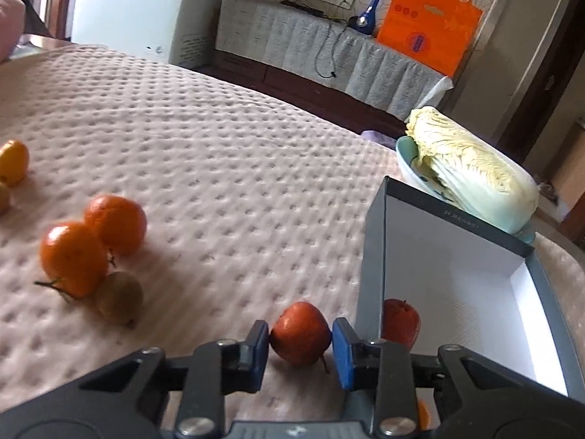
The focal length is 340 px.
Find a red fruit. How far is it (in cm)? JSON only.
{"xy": [298, 333], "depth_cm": 13.7}
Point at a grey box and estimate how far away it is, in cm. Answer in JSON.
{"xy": [543, 283], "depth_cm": 25.0}
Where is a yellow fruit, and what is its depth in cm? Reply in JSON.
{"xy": [10, 161], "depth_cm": 17.8}
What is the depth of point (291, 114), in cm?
42.2
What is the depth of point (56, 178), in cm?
21.2
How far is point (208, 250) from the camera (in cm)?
21.3
